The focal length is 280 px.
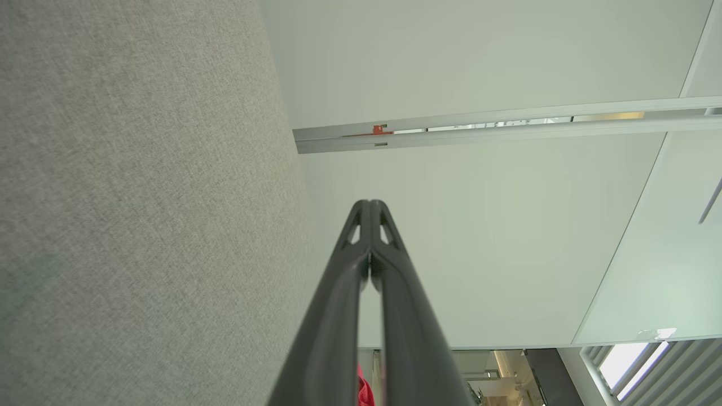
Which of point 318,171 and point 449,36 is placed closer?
point 449,36

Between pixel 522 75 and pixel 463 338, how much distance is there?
1.002 meters

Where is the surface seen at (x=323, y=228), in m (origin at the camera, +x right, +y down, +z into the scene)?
(-0.121, 0.114, 0.890)

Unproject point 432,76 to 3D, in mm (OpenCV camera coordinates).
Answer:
(168, -275, 646)

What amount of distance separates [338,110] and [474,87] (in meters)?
0.335

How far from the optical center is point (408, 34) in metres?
0.606

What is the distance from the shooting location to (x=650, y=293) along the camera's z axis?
0.910 metres

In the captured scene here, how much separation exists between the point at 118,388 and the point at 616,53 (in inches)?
36.63

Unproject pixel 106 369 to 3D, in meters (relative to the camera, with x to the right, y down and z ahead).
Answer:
(-0.133, 0.092, 0.135)

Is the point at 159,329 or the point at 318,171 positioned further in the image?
the point at 318,171

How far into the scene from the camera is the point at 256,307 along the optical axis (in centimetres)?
27.1

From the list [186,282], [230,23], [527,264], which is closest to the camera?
[186,282]

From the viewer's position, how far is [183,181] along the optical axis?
189 mm

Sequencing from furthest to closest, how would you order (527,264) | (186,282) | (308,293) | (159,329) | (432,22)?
(527,264), (432,22), (308,293), (186,282), (159,329)

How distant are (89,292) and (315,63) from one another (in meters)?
0.634

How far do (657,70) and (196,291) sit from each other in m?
0.961

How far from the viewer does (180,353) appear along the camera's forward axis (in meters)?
0.180

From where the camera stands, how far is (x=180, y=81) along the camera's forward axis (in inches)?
7.55

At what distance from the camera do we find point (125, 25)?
0.153 meters

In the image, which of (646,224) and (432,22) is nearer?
(432,22)

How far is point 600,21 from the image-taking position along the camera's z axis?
0.557 metres

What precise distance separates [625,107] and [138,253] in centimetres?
93.9

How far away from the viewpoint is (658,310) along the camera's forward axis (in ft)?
3.115
